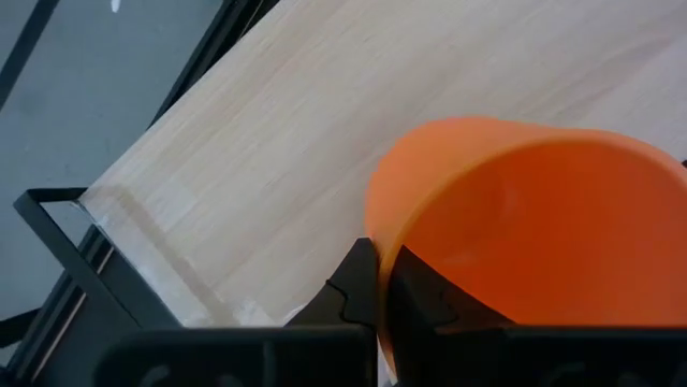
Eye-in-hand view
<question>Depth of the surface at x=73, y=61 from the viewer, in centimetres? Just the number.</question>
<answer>111.2</answer>
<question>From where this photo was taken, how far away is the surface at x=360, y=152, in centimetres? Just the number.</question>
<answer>19.2</answer>
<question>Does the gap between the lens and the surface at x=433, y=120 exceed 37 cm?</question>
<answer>no</answer>
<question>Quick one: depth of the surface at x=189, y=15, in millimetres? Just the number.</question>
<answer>1058</answer>
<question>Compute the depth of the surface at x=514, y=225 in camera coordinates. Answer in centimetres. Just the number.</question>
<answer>14.4</answer>
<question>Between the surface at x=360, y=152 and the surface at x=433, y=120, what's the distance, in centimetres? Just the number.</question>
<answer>4.3</answer>
